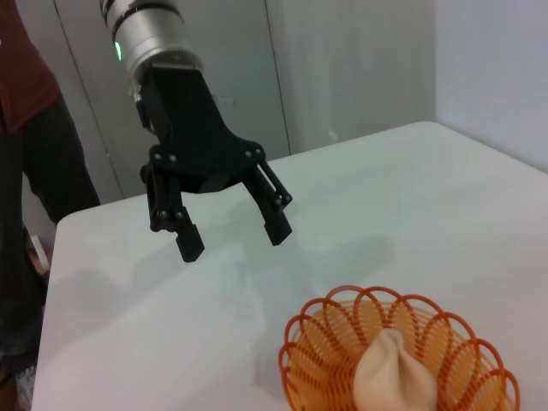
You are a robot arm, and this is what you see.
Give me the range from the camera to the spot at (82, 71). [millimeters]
1622 millimeters
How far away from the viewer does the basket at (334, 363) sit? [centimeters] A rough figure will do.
39 centimeters
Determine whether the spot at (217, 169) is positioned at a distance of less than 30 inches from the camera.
yes
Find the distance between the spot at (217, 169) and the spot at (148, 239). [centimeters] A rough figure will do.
33 centimeters
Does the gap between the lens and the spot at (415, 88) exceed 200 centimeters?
no
